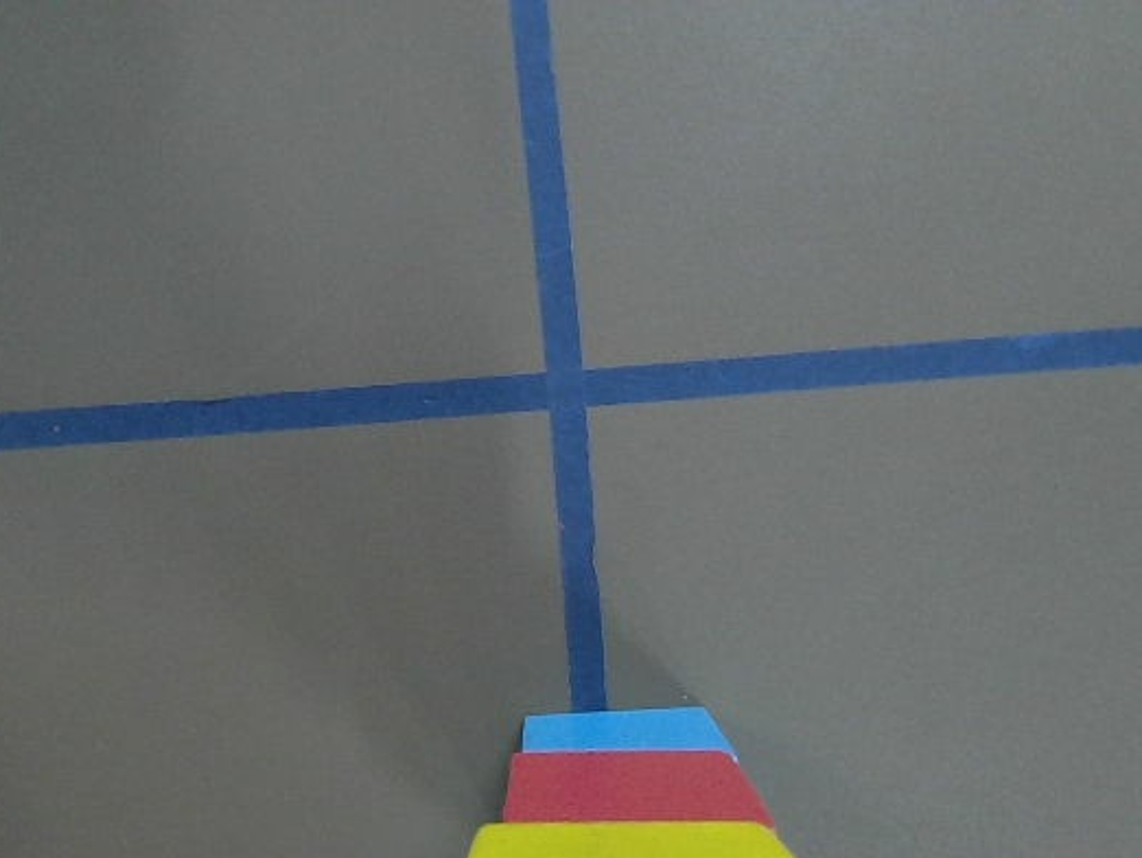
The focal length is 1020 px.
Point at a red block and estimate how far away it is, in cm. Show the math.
Position in the image: (556, 786)
Edges: (511, 785), (754, 789)
Apparent size = √((754 − 511)² + (789 − 785)²) = 243 px
Physical size ≈ 4.8 cm
Depth = focal length × physical size / apparent size = 1020 × 4.8 / 243 = 20.1 cm
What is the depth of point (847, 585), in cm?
27.8
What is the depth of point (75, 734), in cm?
27.9
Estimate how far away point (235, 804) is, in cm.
28.1
